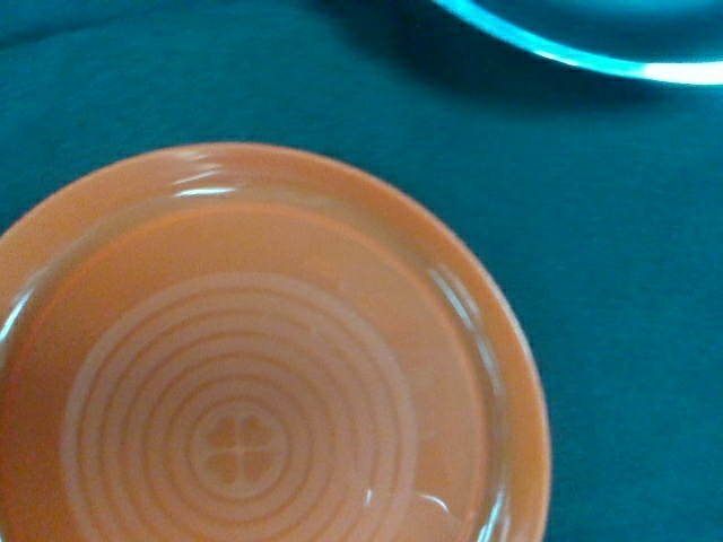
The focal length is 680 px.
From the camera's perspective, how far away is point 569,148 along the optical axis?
0.217 metres

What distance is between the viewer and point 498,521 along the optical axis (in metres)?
0.209

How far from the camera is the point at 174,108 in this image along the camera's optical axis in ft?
0.715

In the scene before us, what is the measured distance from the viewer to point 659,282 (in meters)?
0.217

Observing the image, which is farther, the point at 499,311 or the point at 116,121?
the point at 116,121

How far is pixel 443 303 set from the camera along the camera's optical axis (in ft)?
0.698

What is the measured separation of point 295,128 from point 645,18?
0.370 ft

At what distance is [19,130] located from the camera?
21.8 centimetres

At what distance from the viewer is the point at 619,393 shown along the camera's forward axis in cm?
21.7

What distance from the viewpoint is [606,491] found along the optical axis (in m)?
0.217

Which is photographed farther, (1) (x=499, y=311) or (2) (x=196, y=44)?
(2) (x=196, y=44)

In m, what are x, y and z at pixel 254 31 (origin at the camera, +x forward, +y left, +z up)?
(0.218, 0.034, 0.076)

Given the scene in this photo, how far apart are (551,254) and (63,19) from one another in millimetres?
171

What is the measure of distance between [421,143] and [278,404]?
9.4cm

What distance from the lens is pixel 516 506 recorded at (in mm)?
204

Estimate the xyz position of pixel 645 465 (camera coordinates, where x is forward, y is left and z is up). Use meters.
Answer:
(0.217, -0.089, -0.061)

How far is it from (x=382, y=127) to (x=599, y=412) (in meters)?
0.113

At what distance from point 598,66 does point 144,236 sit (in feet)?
0.461

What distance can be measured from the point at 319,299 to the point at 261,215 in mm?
32

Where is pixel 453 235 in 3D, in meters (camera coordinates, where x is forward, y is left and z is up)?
(0.198, -0.026, 0.011)
